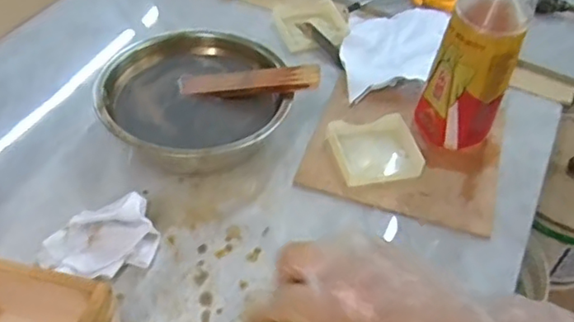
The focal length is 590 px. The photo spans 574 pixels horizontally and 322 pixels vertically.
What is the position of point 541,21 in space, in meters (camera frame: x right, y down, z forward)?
(0.330, -0.181, 0.771)

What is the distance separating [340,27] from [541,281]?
0.63 metres

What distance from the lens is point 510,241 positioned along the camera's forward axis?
0.52 meters

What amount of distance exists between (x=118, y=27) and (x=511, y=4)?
1.432 feet

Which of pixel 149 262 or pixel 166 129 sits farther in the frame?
pixel 166 129

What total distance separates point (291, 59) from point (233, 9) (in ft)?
0.41

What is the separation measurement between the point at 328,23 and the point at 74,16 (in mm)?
310

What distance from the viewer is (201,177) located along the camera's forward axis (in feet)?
1.80

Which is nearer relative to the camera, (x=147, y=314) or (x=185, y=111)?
(x=147, y=314)

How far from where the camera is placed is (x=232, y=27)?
0.73 meters

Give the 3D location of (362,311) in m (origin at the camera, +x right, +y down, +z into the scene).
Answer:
(0.038, 0.075, 0.294)

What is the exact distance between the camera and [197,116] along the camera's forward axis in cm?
55.0

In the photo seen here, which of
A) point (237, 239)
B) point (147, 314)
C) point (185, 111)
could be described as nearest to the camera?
point (147, 314)

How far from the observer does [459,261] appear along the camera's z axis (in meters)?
0.51

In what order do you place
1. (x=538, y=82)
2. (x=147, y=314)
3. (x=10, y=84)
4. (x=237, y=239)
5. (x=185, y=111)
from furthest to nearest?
(x=538, y=82)
(x=10, y=84)
(x=185, y=111)
(x=237, y=239)
(x=147, y=314)

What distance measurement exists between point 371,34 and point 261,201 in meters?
0.28

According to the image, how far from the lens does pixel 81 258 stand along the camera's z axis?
46.8 centimetres

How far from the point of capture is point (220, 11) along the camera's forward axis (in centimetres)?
75.1

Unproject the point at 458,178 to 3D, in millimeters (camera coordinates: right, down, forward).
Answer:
(163, 17, 561)

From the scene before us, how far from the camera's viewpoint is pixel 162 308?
0.46 meters

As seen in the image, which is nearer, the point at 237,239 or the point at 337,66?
the point at 237,239

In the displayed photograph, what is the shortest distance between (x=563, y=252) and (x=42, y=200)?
3.736 ft

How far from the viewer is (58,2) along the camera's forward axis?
0.75 meters
